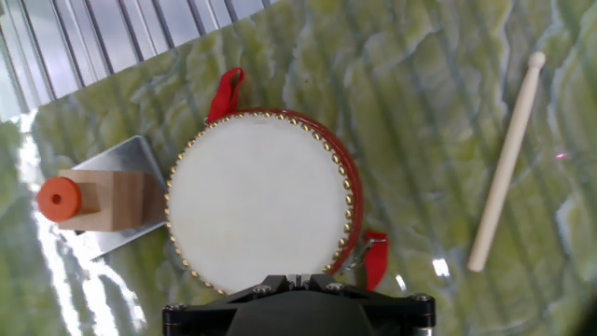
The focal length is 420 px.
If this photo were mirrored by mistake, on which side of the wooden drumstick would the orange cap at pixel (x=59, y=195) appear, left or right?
right
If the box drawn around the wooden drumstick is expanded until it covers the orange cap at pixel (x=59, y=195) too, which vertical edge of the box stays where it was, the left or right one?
right
